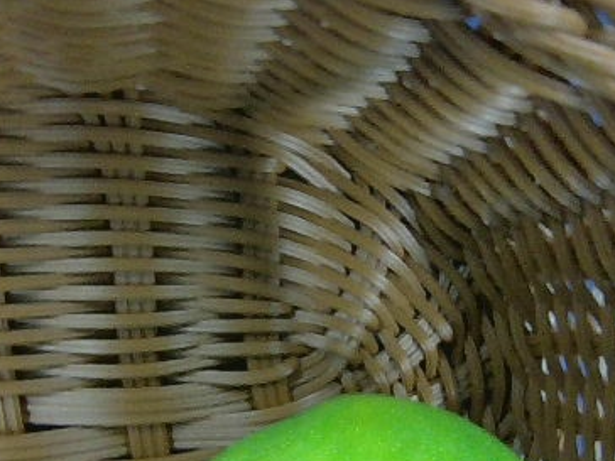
**Question:** The point at (147, 188) is less than 0.08 m from camera, true?
**Answer:** no

**Question:** The point at (362, 48) — depth?
**Answer:** 0.139 m

**Question:** Identify whichever of the point at (59, 54) and the point at (90, 438) lies farther from the camera.
**Answer:** the point at (90, 438)

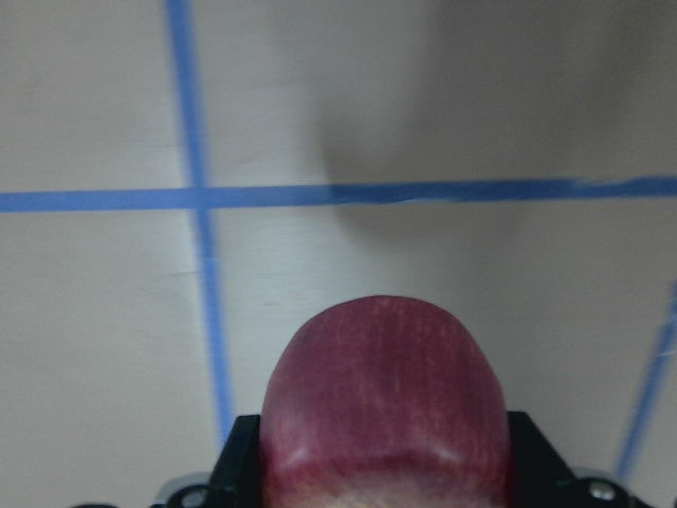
**Question:** The point at (423, 254) is less than 0.11 m from camera, true?
**Answer:** no

**Question:** The point at (637, 146) — depth?
**Answer:** 0.212 m

**Question:** Identify whichever of the point at (201, 188) and the point at (653, 392) lies farther from the camera.
**Answer:** the point at (653, 392)

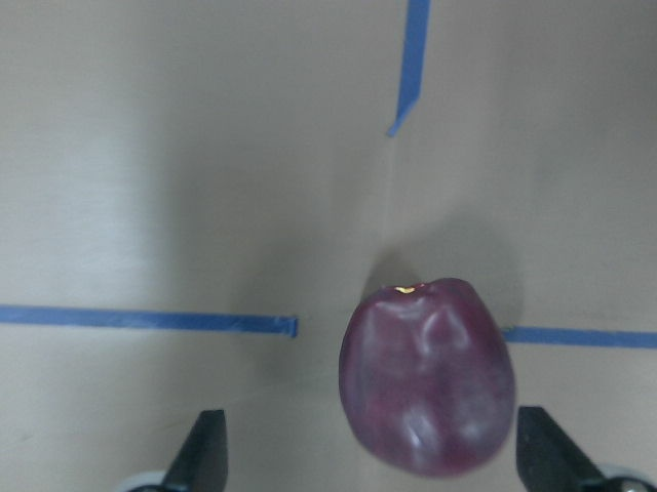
**Question:** The point at (326, 368) is less than 0.1 m from camera, true?
**Answer:** no

**Question:** The point at (137, 469) — depth?
**Answer:** 0.267 m

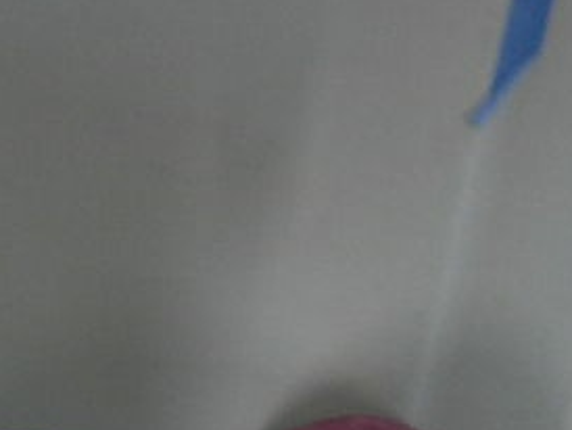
**Question:** The point at (289, 132) is less than 0.1 m from camera, true?
**Answer:** no

**Question:** The point at (456, 1) — depth?
**Answer:** 0.231 m

